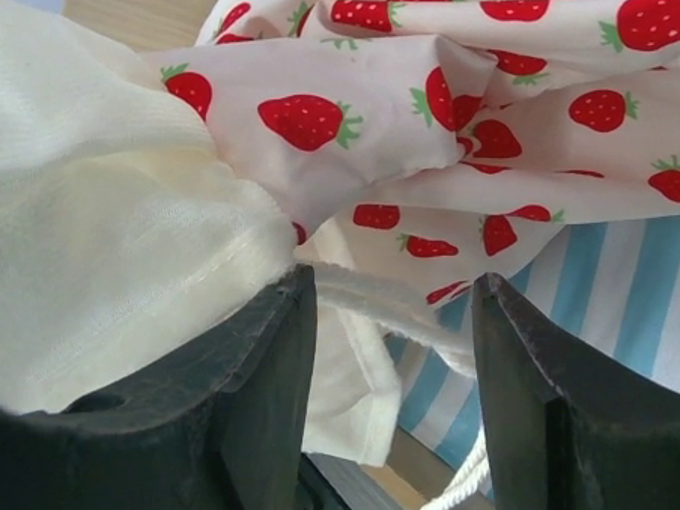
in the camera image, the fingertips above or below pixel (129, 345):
above
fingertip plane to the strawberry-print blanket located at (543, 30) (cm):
4.8
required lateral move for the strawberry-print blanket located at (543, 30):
right
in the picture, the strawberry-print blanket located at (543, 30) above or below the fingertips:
above
